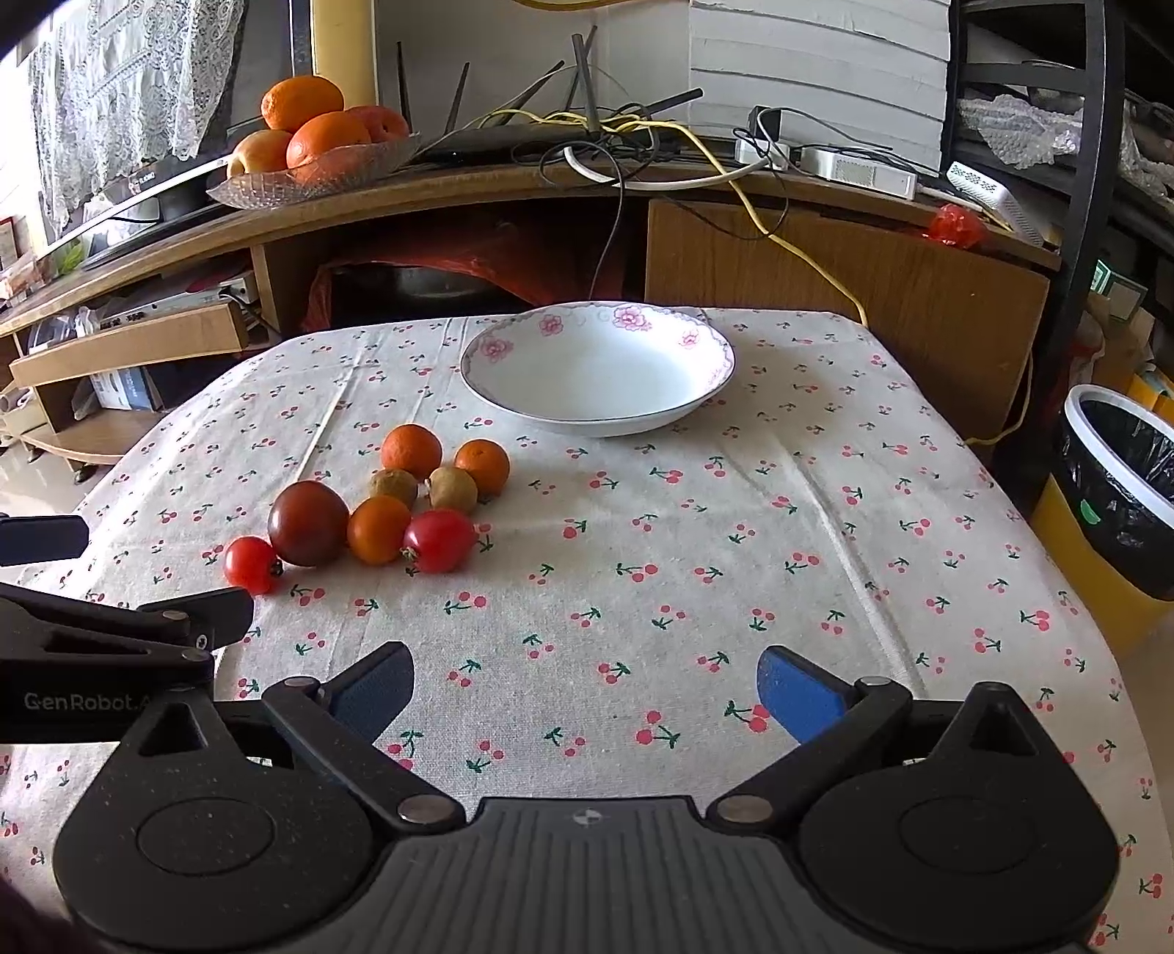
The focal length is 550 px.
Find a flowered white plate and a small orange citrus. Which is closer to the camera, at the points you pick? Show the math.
Flowered white plate: pixel (593, 369), depth ~ 38.4 cm
Small orange citrus: pixel (483, 459), depth ~ 28.2 cm
Compare the depths: 28.2 < 38.4
Closer: small orange citrus
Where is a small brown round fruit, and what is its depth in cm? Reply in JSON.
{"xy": [307, 518], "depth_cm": 23.2}
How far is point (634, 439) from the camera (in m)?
0.33
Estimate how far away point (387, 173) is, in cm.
44.1
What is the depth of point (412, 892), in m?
0.04
